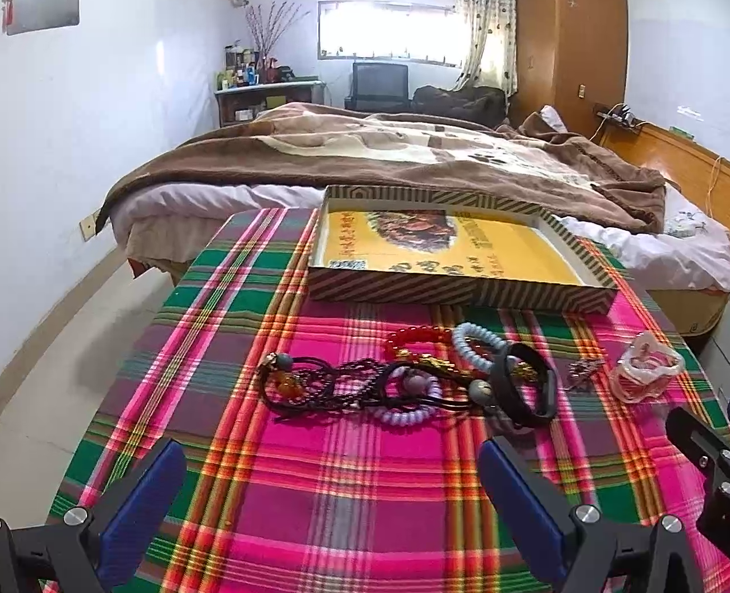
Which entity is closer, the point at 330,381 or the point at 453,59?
the point at 330,381

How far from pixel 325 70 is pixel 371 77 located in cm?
37.6

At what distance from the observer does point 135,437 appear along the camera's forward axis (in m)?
0.183

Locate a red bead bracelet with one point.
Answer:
(415,339)

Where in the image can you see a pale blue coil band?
(478,343)

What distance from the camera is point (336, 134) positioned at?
38.97 inches

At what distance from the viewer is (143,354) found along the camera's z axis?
24.6 cm

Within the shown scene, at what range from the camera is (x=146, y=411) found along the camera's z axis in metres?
0.201

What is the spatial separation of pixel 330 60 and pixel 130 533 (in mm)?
3003

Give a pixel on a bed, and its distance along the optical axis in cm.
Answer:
(395, 160), 91.9 cm

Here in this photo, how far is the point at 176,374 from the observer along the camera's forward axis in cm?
23.2

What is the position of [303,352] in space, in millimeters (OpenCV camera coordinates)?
(-47, 42, 262)

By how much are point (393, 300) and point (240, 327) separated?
0.442 ft

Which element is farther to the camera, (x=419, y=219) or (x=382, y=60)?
(x=382, y=60)

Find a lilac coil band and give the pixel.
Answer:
(411, 417)

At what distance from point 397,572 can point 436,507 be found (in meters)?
0.043

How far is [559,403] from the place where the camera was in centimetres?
22.9

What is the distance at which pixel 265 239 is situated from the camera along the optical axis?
0.413m

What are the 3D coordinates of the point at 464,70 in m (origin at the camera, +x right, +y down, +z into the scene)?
(0.788, -1.746, 2.218)

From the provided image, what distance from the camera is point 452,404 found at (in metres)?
0.217

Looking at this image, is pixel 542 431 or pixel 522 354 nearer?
pixel 542 431

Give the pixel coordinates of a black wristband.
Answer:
(524,389)

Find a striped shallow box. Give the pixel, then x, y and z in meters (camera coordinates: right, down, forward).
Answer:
[458, 286], at (0.083, -0.010, 0.303)
